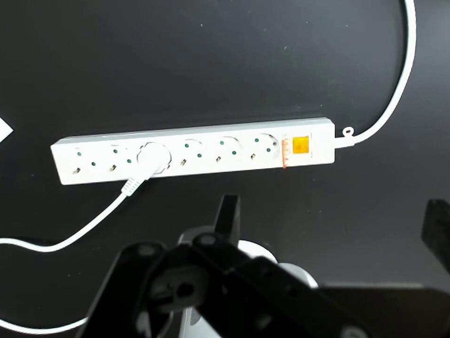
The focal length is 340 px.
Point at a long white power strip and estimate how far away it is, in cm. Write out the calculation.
Location: (293, 142)
Opposite edges: (54, 161), (332, 139)
Apparent span = sqrt((332 - 54)^2 + (161 - 139)^2) = 279 px
Actual span: about 32.2 cm
Depth = focal length * actual span / apparent span = 340 * 32.2 / 279 = 39.2 cm
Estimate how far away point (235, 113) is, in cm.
42.5
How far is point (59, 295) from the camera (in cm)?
49.1
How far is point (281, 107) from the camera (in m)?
0.43
